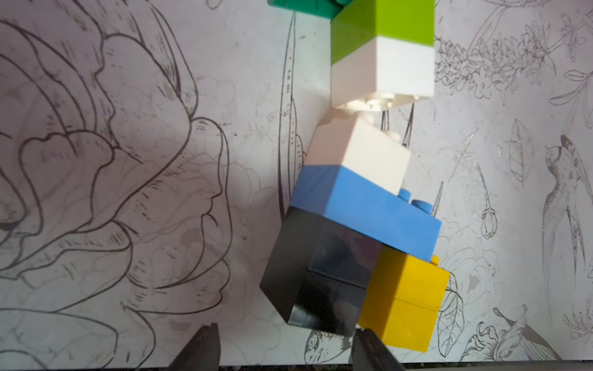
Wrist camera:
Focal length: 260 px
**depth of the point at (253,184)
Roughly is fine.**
5 inches

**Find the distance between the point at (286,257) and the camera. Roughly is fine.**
4 inches

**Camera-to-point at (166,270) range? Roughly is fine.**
4 inches

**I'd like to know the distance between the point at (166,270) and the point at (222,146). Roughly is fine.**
2 inches

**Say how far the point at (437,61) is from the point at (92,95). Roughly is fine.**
7 inches

